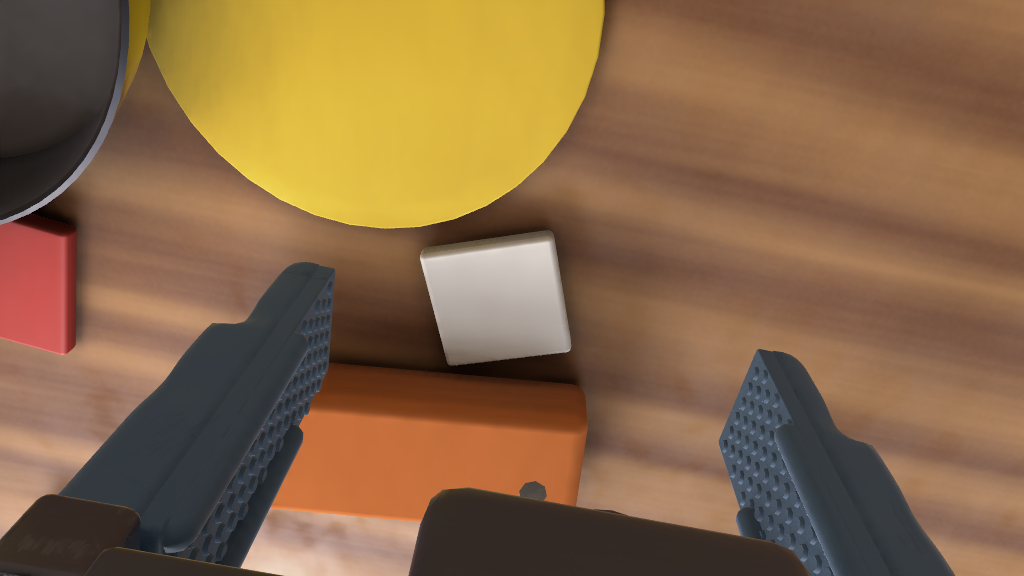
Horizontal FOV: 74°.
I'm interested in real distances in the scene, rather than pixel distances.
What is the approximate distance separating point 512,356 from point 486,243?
0.046 m

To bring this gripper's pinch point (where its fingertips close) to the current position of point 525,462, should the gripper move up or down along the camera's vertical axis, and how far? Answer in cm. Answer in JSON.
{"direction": "down", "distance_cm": 4.9}

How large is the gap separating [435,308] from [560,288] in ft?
0.152

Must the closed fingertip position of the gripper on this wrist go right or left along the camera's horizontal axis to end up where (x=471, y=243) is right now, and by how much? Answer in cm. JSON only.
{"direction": "left", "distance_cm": 2.0}

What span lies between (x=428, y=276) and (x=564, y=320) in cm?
5.2

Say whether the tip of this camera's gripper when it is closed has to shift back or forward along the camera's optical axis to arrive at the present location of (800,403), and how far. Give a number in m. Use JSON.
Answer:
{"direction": "back", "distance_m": 0.022}

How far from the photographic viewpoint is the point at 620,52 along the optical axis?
21.2 centimetres

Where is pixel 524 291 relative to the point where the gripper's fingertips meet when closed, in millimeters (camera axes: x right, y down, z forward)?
(-1, -15, 86)

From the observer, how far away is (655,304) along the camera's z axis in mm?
252

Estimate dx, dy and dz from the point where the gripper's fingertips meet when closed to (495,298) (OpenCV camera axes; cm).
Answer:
(-1.2, -1.3, 8.8)

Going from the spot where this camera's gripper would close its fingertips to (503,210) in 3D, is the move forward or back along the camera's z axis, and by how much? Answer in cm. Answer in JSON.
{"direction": "forward", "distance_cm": 8.1}

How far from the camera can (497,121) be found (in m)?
0.219

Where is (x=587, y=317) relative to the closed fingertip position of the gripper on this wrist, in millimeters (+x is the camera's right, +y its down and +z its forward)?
(23, -5, 99)

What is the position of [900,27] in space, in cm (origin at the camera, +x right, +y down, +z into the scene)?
(11.7, -7.8, 20.4)

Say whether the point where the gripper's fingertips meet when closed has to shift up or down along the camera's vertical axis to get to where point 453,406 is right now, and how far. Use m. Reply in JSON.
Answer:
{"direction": "down", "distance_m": 0.027}

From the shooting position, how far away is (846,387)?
26.4cm

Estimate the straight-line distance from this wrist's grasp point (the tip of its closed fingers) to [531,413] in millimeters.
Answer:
96

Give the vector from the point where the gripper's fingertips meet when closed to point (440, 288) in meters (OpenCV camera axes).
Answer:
(-0.031, -0.016, 0.087)

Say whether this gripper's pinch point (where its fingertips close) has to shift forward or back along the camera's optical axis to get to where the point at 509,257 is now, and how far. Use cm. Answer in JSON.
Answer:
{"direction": "forward", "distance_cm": 8.0}

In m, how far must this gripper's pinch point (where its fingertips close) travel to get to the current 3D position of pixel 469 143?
0.093
